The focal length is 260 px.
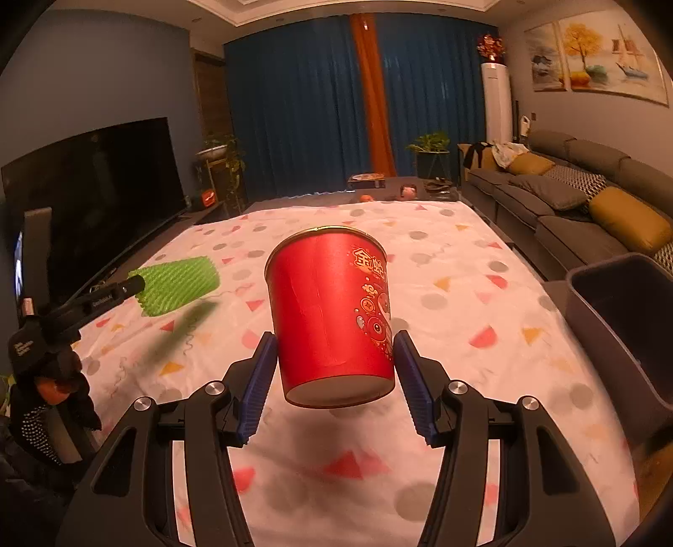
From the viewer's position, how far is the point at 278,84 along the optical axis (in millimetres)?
2576

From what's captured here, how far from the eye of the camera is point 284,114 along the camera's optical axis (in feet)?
9.163

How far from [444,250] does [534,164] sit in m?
2.227

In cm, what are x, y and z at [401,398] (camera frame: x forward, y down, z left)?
(19.2, 10.1, -5.5)

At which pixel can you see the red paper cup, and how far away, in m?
(332,312), 0.109 m

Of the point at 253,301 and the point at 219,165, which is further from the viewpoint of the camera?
the point at 219,165

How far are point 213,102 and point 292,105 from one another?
100.4 centimetres

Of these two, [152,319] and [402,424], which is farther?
[152,319]

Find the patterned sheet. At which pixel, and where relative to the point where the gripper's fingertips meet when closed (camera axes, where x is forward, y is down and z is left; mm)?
(463, 274), offset (199, -39, -176)

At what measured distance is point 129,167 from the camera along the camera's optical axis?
1220mm

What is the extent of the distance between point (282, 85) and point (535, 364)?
3.547 metres

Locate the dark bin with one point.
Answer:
(623, 312)

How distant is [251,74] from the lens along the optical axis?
2502 millimetres

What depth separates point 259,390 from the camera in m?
0.082

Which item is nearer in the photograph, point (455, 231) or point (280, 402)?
point (280, 402)

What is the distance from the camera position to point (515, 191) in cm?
147.5

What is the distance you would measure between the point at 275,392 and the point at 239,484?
3.65 inches

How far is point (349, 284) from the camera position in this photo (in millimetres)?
119

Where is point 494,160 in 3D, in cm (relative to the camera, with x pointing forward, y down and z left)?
(209.4, -117.7, -162.8)

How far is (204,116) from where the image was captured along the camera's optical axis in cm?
224.5
